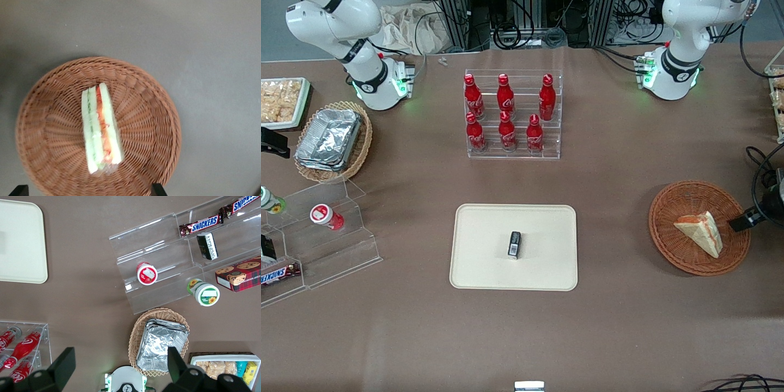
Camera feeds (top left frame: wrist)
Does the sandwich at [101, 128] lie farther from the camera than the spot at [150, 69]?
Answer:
nope
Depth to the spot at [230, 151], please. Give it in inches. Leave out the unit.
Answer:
17.4
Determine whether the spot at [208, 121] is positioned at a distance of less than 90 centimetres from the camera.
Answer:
yep
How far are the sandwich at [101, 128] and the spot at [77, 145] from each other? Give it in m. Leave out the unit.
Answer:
0.112
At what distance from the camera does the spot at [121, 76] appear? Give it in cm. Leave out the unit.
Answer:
37.5
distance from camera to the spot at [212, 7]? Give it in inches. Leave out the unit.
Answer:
15.6
